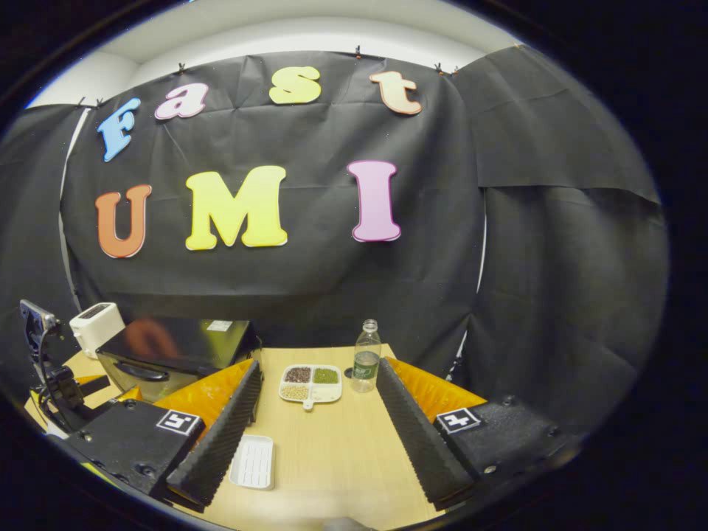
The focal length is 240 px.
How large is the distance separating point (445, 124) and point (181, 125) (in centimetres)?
93.7

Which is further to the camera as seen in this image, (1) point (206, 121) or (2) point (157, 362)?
(1) point (206, 121)

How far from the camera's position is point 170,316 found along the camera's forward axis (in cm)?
63.2

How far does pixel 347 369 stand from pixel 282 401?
0.203 m

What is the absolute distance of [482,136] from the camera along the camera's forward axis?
63.1cm

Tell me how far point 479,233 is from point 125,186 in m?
1.307

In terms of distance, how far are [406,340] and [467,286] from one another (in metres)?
0.313

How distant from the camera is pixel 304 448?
0.321 m

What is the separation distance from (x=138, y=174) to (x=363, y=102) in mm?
851

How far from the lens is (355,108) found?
626 mm

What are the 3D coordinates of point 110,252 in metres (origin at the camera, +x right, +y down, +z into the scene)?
(-0.921, -0.067, 0.548)

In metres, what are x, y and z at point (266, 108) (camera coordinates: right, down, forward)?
(-0.255, -0.596, 0.584)

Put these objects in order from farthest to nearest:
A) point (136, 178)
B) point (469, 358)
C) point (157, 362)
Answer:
point (469, 358) → point (136, 178) → point (157, 362)

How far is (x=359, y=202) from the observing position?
69.4 centimetres

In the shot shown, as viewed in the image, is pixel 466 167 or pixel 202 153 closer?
pixel 202 153

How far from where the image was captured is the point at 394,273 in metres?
0.754

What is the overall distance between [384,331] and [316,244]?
0.408m

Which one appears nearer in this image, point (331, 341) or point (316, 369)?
point (316, 369)

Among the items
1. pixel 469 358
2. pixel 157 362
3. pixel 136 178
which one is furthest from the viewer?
pixel 469 358

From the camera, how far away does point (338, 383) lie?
51.8cm

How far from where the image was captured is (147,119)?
0.466 metres

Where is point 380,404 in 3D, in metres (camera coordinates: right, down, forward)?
(0.077, 0.363, 0.465)

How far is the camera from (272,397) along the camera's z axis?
0.459 metres
